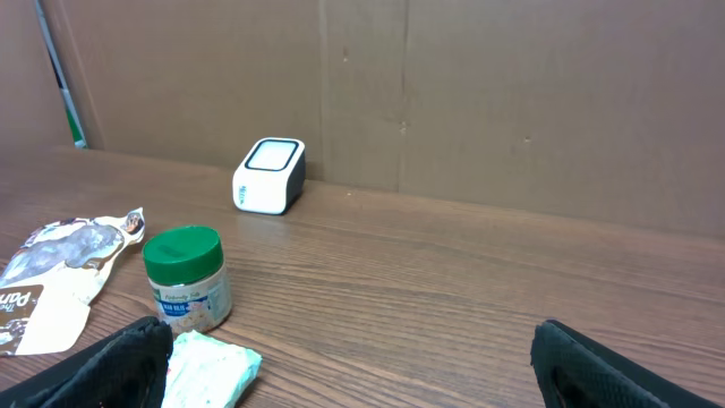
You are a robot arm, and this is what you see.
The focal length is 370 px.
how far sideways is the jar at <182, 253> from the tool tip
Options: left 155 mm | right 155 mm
left 155 mm
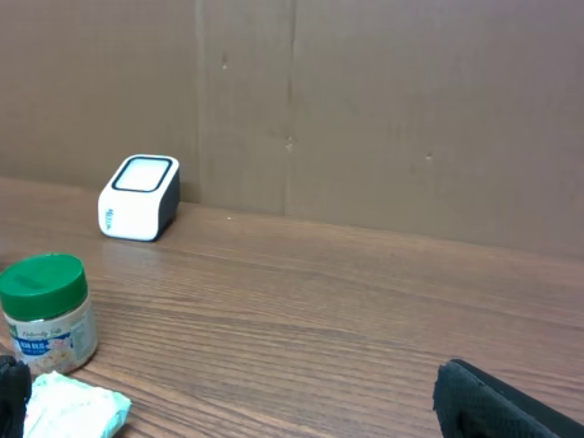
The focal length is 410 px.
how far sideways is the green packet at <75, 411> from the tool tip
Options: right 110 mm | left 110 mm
left 110 mm
